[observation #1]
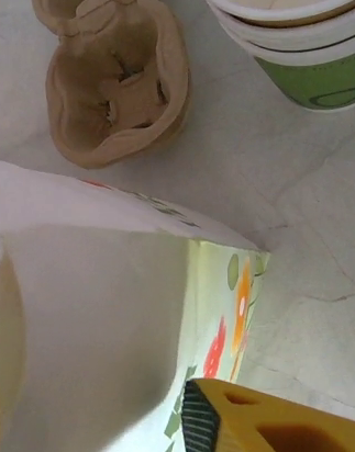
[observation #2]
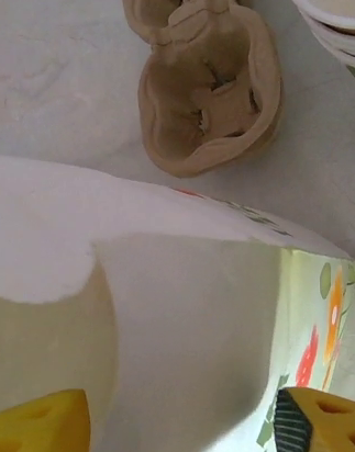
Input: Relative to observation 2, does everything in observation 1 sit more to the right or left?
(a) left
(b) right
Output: (a) left
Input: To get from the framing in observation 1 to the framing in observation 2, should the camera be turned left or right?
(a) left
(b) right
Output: (a) left
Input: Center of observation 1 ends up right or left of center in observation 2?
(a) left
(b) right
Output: (b) right
